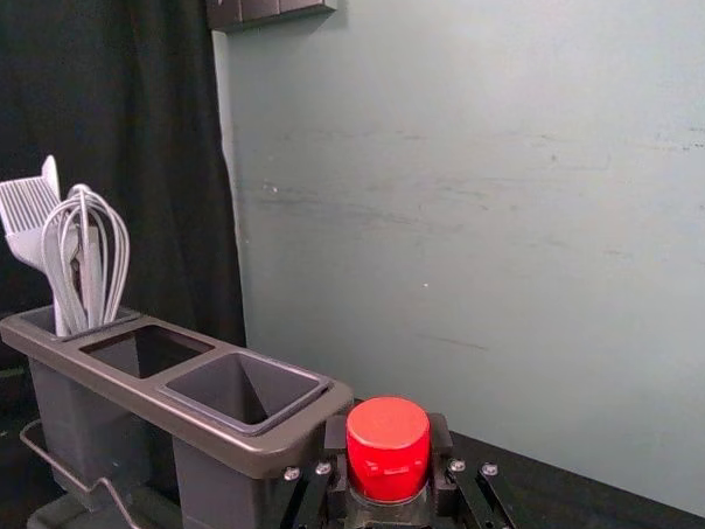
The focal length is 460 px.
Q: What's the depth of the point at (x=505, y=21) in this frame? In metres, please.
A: I'd estimate 0.597 metres.
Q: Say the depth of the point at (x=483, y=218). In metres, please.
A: Close to 0.675 metres.
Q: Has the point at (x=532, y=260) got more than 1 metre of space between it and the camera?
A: No
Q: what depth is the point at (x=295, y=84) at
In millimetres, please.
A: I'd say 800 millimetres.
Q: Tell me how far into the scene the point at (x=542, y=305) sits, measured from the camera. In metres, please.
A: Its depth is about 0.657 metres.
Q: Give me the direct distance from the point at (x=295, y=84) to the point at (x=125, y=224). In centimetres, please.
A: The distance is about 40.3 centimetres.
